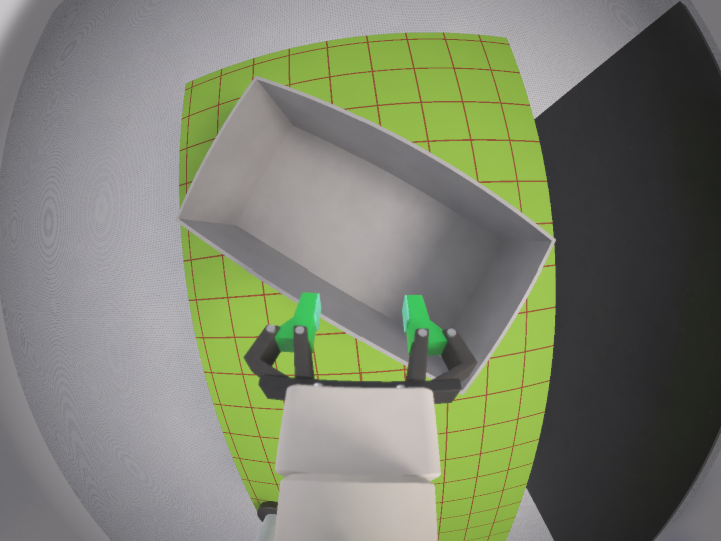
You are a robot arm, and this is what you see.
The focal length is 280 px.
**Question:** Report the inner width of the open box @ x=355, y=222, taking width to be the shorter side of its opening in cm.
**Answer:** 16

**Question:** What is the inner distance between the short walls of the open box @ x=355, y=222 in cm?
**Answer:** 31

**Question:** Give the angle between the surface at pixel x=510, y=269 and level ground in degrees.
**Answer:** 90

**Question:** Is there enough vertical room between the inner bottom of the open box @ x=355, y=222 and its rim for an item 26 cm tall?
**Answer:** No

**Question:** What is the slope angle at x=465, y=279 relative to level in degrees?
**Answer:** 0

